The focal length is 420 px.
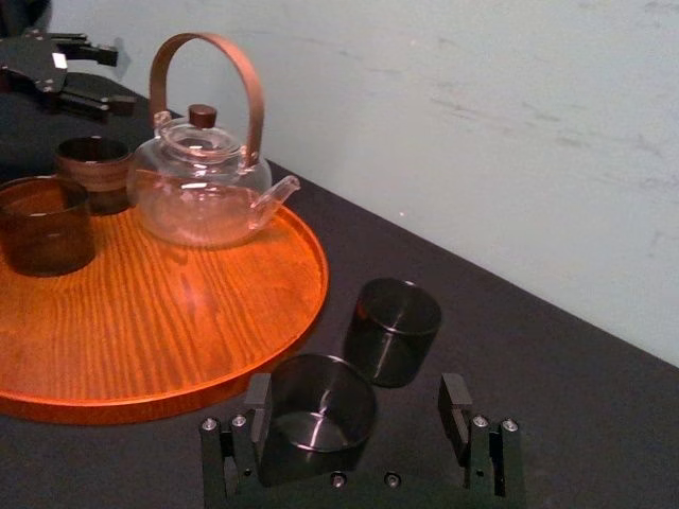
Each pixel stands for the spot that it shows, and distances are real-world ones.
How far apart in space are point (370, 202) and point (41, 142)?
43.5cm

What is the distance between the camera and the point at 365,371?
0.324 meters

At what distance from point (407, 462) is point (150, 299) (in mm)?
235

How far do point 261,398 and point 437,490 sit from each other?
0.074 m

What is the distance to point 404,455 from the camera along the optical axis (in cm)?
27.5

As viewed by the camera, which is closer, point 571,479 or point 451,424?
point 451,424

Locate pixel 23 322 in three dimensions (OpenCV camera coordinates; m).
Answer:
(-0.227, 0.044, 0.295)

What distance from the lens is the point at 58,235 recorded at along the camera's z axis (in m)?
0.319

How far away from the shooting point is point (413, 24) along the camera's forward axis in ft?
1.533

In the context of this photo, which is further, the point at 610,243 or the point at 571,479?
the point at 610,243

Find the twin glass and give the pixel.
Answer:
(395, 329)

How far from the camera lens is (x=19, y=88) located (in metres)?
0.360

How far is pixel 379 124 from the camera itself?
538 millimetres

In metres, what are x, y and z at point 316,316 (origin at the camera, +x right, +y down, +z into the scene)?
(-0.022, 0.047, 0.357)

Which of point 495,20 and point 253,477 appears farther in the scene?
point 495,20

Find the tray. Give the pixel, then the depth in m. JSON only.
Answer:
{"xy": [159, 317], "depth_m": 0.328}

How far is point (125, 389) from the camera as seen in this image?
0.269 m

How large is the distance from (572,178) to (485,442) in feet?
1.245

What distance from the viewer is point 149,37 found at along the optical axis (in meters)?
0.735
